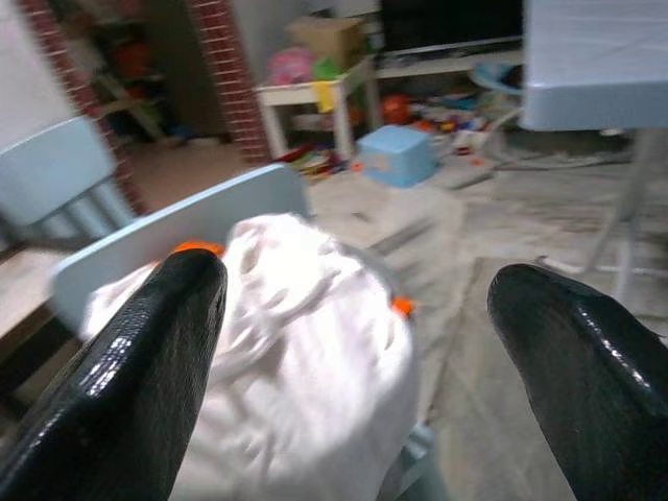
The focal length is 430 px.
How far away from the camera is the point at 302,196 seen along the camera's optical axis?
66.9 centimetres

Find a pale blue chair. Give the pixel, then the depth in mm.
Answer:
(177,223), 574 mm

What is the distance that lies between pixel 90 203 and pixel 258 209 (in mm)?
893

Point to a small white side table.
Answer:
(312,99)

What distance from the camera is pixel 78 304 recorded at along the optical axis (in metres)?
0.529

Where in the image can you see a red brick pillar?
(224,72)

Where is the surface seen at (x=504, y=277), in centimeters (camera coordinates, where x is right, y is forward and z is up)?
(3.8, 9.6, -0.6)

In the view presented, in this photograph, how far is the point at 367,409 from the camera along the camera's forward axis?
0.333m

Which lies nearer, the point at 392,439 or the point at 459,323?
the point at 392,439

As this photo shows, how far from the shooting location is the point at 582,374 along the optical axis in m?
0.069

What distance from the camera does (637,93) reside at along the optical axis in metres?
0.369

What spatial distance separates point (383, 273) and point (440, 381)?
2.106 ft

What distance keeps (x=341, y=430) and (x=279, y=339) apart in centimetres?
9.7

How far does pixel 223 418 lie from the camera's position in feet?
1.058

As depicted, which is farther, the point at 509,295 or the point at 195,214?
the point at 195,214

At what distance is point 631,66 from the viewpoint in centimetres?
38.6

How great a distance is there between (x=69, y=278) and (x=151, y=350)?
1.803 ft

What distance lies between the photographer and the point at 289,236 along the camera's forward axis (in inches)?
20.97

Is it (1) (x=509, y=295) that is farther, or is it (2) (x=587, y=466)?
(1) (x=509, y=295)

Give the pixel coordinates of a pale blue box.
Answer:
[397,157]

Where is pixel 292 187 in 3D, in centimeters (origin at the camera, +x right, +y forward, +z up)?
(-6.8, 65.6, 9.7)
